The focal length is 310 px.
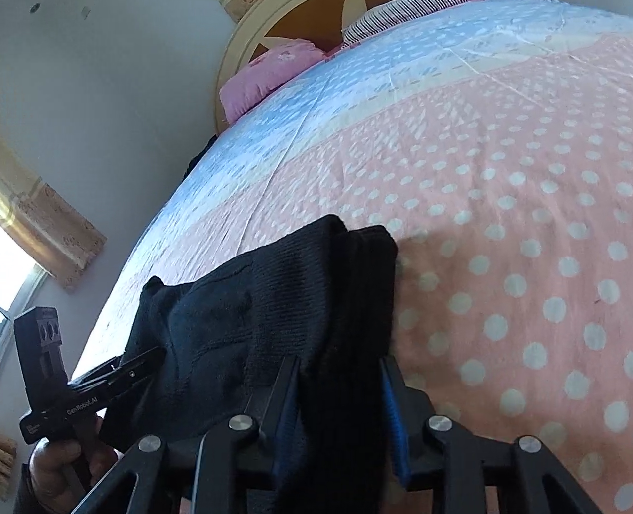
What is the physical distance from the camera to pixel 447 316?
0.116 m

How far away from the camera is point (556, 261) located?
95mm

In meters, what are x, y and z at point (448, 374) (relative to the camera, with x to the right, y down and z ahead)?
(0.050, 0.044, 0.102)

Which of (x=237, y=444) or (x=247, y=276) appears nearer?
(x=237, y=444)

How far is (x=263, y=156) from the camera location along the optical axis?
0.530 meters

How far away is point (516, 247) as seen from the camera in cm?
11.2

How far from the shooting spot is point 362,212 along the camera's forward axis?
0.661 ft

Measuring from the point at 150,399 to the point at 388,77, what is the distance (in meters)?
0.542

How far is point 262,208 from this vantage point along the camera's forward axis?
355mm

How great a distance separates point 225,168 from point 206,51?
5.152ft

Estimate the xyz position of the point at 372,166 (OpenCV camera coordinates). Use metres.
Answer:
(0.046, -0.077, 0.247)

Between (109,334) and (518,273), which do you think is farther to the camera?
(109,334)

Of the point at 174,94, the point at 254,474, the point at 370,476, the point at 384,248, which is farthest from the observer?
the point at 174,94

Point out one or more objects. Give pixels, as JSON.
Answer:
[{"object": "headboard", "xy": [303, 8]}]

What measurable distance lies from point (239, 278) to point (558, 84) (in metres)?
0.305

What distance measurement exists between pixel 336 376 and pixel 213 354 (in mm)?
92

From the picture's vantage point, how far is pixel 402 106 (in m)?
0.318

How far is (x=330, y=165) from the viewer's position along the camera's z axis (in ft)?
1.025
